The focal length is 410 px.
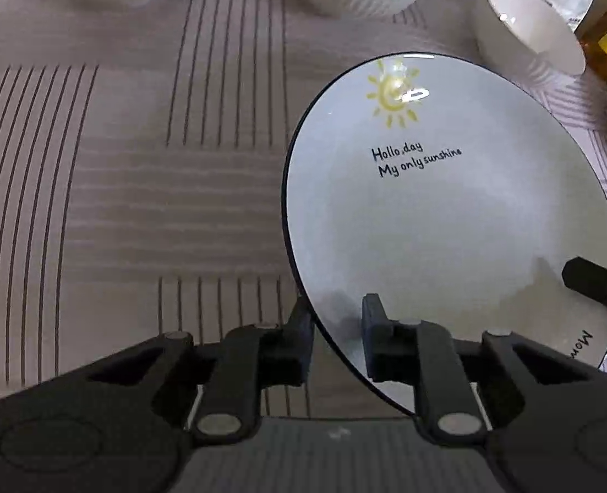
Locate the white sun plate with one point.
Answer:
(442, 212)

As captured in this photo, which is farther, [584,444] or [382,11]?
[382,11]

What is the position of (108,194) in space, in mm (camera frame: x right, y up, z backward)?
(-111, 28, -213)

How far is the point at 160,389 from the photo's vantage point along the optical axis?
7.4cm

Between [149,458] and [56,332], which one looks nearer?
[149,458]

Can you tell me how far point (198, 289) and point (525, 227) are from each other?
189 mm

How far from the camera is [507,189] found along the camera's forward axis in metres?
0.222

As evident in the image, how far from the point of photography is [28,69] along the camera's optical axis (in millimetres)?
223

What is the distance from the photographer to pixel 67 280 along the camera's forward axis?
0.629 feet

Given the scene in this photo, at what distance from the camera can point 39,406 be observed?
0.214 feet

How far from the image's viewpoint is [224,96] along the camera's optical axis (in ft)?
0.828

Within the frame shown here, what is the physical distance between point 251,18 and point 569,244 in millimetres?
278

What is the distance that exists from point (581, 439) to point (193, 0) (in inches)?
13.58

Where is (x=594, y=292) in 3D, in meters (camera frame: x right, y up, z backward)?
(0.163, -0.029, -0.189)

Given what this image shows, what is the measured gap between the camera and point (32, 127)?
21.3 cm

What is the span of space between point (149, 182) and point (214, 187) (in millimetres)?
38

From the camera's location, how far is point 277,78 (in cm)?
26.7
